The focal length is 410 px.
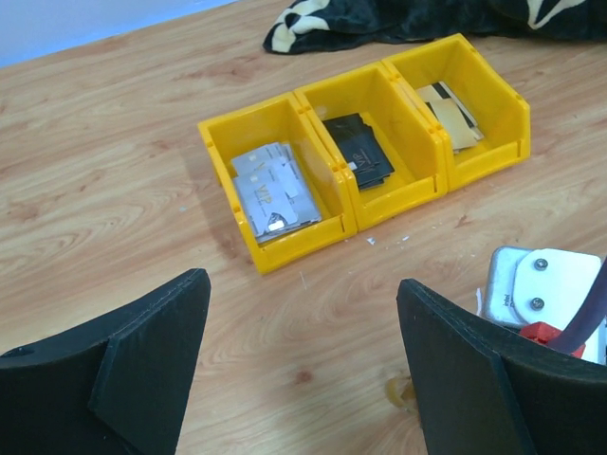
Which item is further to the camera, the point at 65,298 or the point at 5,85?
the point at 5,85

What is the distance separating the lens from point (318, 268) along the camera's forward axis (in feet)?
1.54

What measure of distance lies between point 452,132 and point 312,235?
24.9cm

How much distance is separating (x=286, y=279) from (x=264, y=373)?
0.10m

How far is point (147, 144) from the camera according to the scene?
54.7 cm

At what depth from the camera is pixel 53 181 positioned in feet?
1.71

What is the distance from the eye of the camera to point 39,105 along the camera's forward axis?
57.6 centimetres

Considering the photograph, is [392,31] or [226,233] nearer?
[226,233]

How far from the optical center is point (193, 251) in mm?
478

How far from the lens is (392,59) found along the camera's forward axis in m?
0.51

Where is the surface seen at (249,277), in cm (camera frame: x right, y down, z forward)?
(-6.1, 5.6, 46.4)

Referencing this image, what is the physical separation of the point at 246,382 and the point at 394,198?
0.832 feet

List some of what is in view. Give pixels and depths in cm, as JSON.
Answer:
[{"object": "yellow three-compartment tray", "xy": [306, 250], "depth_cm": 44.7}]

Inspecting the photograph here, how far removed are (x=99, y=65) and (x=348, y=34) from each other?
38.0 cm

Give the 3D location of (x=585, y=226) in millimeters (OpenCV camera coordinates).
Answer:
(340, -2, 494)

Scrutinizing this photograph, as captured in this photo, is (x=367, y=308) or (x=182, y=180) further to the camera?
(x=182, y=180)

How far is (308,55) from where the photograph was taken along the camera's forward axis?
619 mm

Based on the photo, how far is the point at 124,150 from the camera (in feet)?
1.78
